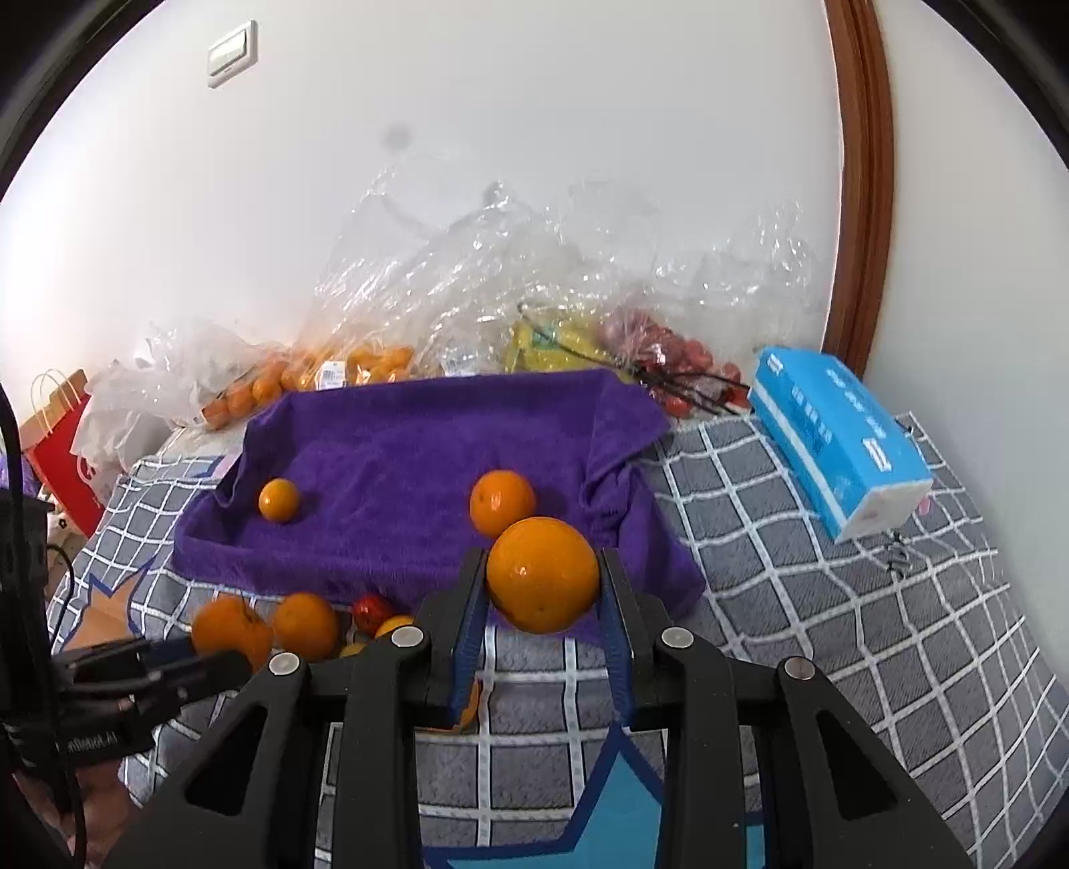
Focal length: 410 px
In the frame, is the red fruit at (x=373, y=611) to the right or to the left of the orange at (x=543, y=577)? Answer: left
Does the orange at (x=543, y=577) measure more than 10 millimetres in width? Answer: yes
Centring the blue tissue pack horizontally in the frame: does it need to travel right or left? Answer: left
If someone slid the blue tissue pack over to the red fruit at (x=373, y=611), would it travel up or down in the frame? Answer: down
